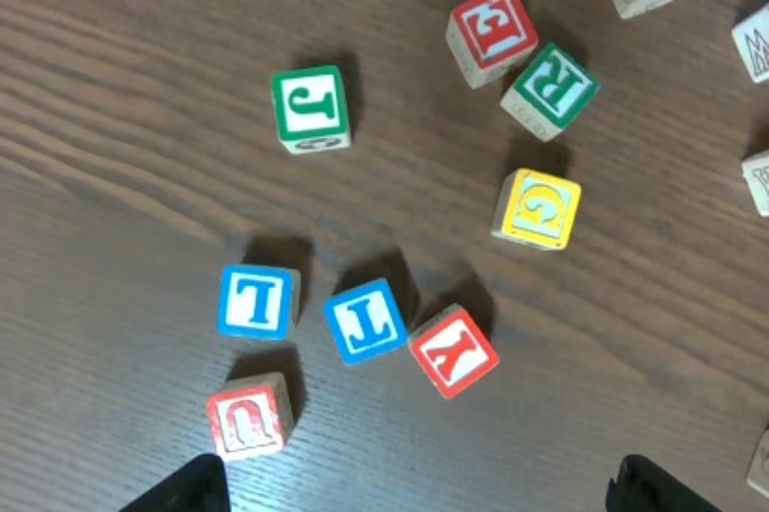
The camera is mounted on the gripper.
<question>Taking the gripper as zero, is the yellow cube at column 542, row 199's sideways error toward the camera's right or left?</question>
<answer>right</answer>
<question>If the yellow cube at column 542, row 199 were pushed farther away from the gripper in the camera view, which side of the gripper would it end up on, left or right?</question>
<answer>right</answer>
<question>Suppose the image is a map with north at the bottom. Is the yellow cube at column 542, row 199 north of the block at column 491, row 36?</question>
<answer>yes</answer>
